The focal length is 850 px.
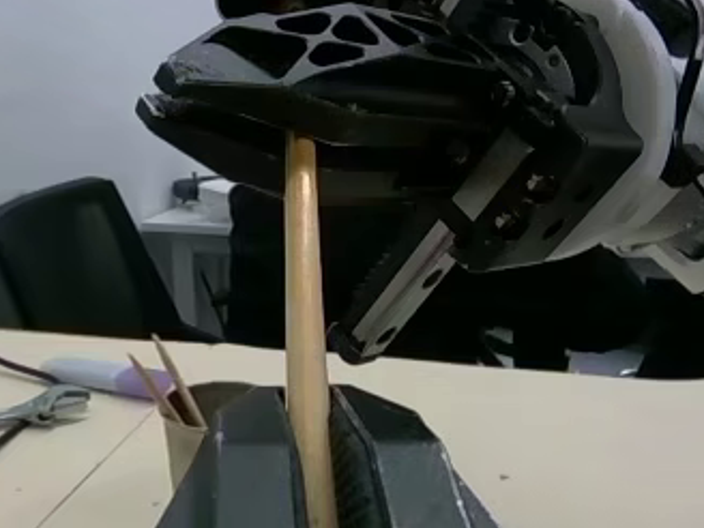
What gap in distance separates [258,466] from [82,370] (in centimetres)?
63.9

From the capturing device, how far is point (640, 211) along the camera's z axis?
235mm

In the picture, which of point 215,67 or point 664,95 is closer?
point 215,67

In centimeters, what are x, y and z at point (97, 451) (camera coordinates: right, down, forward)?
(-17.1, 12.6, 54.4)

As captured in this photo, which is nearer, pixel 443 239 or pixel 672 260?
pixel 443 239

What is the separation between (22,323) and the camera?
3.093 feet

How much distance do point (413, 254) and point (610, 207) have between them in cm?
4.8

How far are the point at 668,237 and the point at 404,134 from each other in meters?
0.13

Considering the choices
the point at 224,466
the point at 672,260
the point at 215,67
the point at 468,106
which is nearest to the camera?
the point at 224,466

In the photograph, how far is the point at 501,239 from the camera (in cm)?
20.5

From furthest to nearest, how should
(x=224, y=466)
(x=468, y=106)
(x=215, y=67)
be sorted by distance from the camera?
(x=468, y=106) → (x=215, y=67) → (x=224, y=466)

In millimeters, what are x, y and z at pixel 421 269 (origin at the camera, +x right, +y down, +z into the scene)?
(17, 2, 218)

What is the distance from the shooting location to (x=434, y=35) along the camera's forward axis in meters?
0.18

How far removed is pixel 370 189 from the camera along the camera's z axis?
18.7 centimetres

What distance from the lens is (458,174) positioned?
0.666ft

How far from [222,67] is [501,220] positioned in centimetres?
9.0

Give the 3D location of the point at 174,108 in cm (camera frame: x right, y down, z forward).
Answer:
(-2.9, -2.5, 13.6)

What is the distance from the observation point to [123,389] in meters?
0.65

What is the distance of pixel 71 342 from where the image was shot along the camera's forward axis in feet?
2.50

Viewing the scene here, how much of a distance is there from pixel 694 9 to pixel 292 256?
0.17m

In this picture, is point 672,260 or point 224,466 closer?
point 224,466

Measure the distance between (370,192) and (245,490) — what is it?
0.12 m

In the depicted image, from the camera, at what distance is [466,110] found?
184 mm
